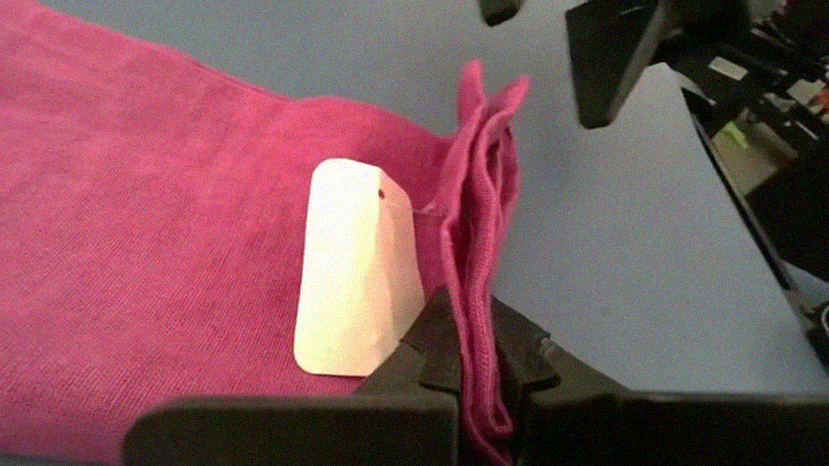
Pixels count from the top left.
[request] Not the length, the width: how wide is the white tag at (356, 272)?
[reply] 32 mm
